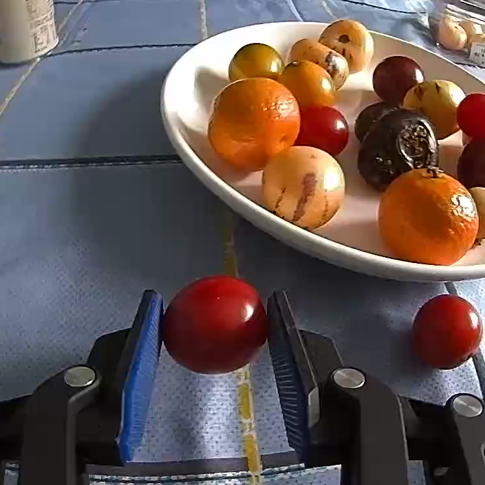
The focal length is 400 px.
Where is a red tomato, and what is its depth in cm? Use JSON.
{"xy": [215, 323], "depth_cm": 11.2}
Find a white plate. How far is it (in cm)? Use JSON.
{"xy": [187, 96], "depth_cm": 23.0}
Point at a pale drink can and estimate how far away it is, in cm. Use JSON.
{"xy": [19, 12], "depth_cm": 28.7}
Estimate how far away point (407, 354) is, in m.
0.148
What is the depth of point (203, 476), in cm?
11.5
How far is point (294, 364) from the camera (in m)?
0.086
